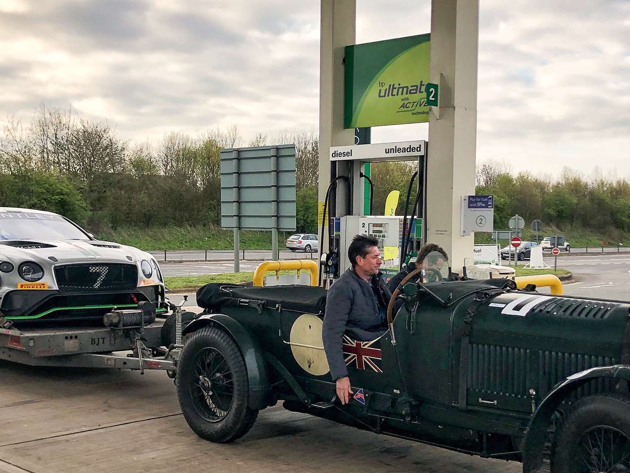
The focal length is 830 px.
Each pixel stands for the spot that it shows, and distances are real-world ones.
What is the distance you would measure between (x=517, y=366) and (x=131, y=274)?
5.21m

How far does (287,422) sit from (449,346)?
99.4 inches

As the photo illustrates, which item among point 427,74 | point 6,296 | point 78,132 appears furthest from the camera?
point 78,132

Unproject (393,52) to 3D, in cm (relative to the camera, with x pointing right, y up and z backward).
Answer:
(104, 242, -1104)

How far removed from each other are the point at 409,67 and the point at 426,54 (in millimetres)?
309

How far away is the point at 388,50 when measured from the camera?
11113 millimetres

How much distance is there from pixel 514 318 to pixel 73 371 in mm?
6211

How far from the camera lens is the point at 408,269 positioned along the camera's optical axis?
5.37 m

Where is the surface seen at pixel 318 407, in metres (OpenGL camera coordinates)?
(0.03, -1.26, -6.00)

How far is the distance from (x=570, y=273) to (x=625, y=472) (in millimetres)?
28131

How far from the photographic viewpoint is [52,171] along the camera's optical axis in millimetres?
40618

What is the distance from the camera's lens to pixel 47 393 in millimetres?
8112

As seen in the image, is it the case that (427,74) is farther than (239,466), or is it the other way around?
(427,74)

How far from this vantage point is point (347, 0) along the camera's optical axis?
11.8m

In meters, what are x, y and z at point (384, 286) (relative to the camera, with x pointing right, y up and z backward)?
(0.48, -0.35, -5.76)

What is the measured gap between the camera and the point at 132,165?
4498cm

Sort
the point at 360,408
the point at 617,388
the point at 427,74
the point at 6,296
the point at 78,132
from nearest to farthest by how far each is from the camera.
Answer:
the point at 617,388, the point at 360,408, the point at 6,296, the point at 427,74, the point at 78,132

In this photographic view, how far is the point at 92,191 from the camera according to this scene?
140 ft

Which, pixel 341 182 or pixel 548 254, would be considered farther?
pixel 548 254

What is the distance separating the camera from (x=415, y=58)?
10.8 metres

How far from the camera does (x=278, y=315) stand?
616 centimetres

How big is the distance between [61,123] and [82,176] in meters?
2.87

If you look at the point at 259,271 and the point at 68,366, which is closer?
the point at 68,366
